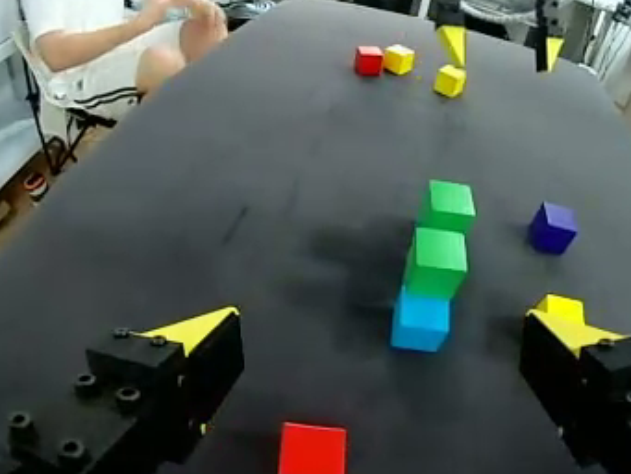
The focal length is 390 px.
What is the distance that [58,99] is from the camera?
0.991 meters

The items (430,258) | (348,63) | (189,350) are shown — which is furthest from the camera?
(348,63)

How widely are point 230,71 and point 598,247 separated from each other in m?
0.480

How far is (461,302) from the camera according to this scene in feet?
0.876

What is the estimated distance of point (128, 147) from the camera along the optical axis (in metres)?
0.356

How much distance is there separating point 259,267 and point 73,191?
19.6cm

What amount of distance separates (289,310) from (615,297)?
274 millimetres

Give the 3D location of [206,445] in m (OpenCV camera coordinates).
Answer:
(-0.066, 0.120, 0.196)

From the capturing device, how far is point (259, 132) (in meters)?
0.385

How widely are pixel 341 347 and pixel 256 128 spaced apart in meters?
0.245

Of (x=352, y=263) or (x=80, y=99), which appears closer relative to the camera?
(x=352, y=263)

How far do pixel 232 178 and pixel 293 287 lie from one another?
123 mm

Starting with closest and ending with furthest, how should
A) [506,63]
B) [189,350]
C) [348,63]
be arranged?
1. [189,350]
2. [348,63]
3. [506,63]

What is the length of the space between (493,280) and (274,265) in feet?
0.545

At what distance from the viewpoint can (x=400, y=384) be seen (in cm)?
22.8

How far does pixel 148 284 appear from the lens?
0.262m

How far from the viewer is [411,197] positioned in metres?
0.337

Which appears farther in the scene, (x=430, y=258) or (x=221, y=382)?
(x=430, y=258)

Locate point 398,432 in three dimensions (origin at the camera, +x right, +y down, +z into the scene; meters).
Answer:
(0.044, 0.117, 0.207)

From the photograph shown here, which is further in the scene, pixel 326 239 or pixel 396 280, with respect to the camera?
pixel 326 239

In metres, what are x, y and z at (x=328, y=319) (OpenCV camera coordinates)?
(0.008, 0.055, 0.257)

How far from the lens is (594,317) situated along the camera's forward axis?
0.833 ft

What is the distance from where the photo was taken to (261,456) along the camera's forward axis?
19.5cm
